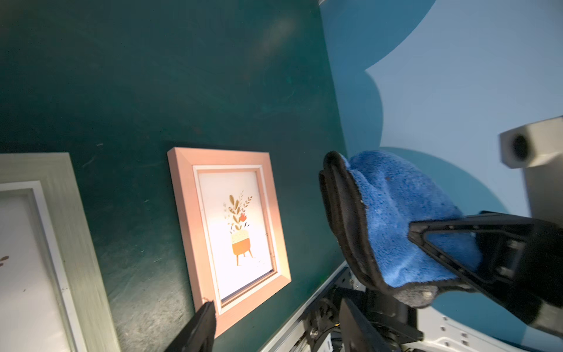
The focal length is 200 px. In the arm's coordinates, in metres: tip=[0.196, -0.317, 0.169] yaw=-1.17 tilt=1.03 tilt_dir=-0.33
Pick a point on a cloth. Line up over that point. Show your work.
Cloth: at (396, 218)
Where the gripper would land: (165, 260)
Gap right in the image ~ 0.126 m
Gap up in the image ~ 0.036 m
Image right, in the arm's axes = (cos(yaw), sin(yaw)) = (cos(-1.17), sin(-1.17)) = (0.390, -0.921)
Image up, in the arm's axes = (-sin(yaw), cos(yaw)) = (0.921, 0.390)
Move = gap right * image right + gap up * image up = 0.126 * (0.390, -0.921) + 0.036 * (0.921, 0.390) = (0.082, -0.102) m
Goal = tip + move = (0.196, -0.317) + (0.082, -0.102) = (0.278, -0.419) m
Distance to move = sqrt(0.082**2 + (-0.102)**2) = 0.131 m
Lined up already (within 0.02 m)? 0.131 >= 0.02, so no
